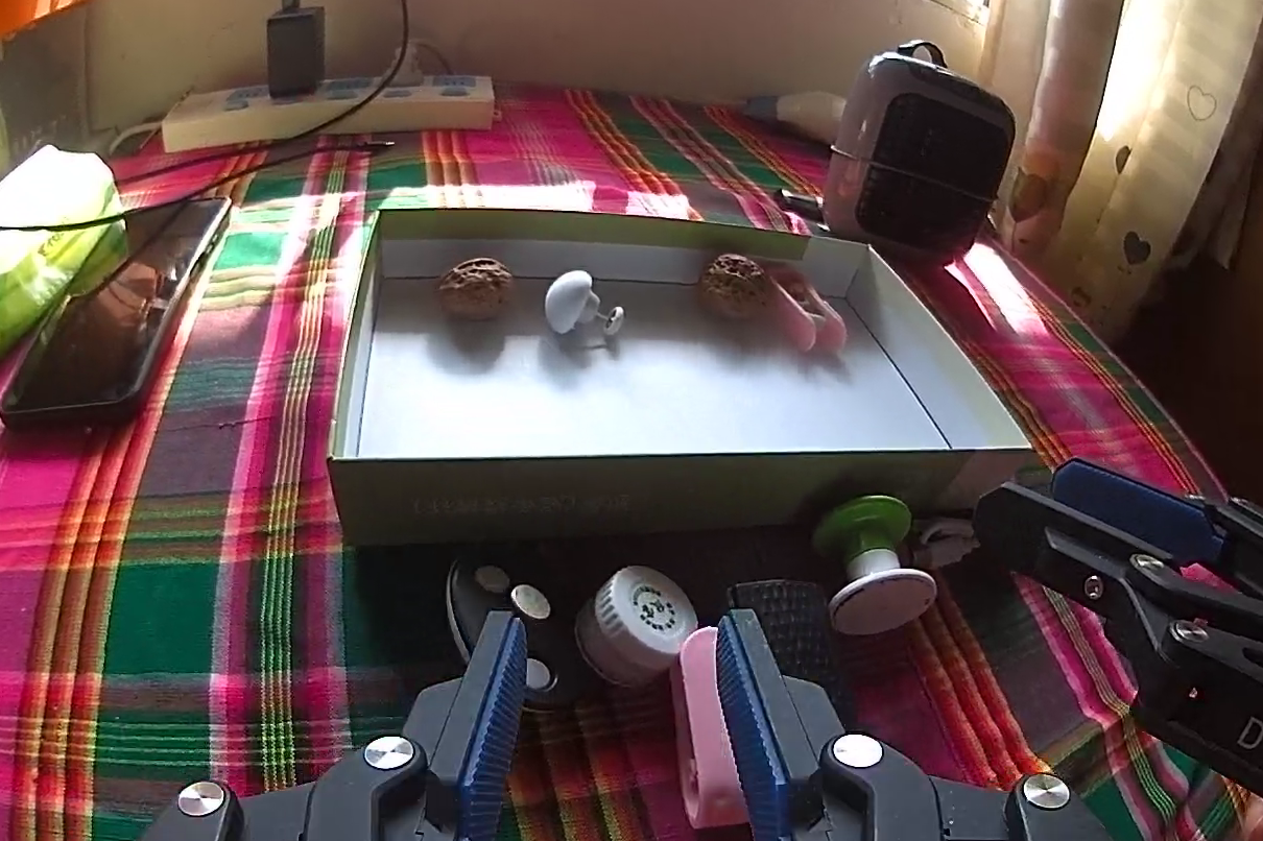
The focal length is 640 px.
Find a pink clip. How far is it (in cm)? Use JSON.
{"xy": [803, 313], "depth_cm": 27.0}
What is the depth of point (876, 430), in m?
0.252
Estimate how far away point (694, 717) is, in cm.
13.6
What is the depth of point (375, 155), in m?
0.358
